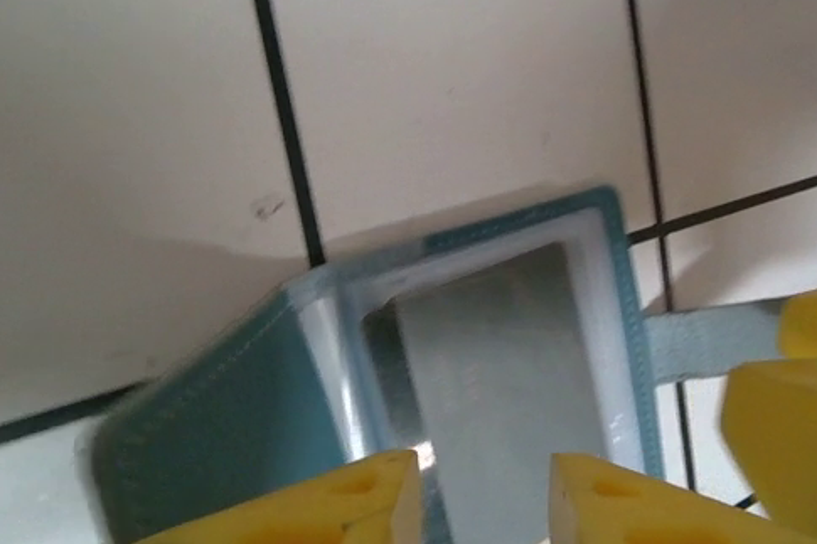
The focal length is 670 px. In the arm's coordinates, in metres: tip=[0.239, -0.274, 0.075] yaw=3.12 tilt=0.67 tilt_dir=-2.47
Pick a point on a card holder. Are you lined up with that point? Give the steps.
Card holder: pixel (209, 423)
Going straight down, the gripper lands at: (338, 383)
Error right in the image ≈ -0.027 m
Error up in the image ≈ -0.005 m
Image right, in the arm's axes = (cos(yaw), sin(yaw)) = (cos(3.12), sin(3.12)) = (-1.000, 0.022)
Image up, in the arm's axes = (-sin(yaw), cos(yaw)) = (-0.022, -1.000)
Move = error right * image right + error up * image up = -0.027 * (-1.000, 0.022) + (-0.005) * (-0.022, -1.000) = (0.027, 0.004) m
New position = tip + move = (0.239, -0.274) + (0.027, 0.004) = (0.266, -0.270) m
Length of the move = sqrt(0.027^2 + 0.004^2) = 0.027 m
Lined up (within 0.02 m)? 0.027 >= 0.02, so no
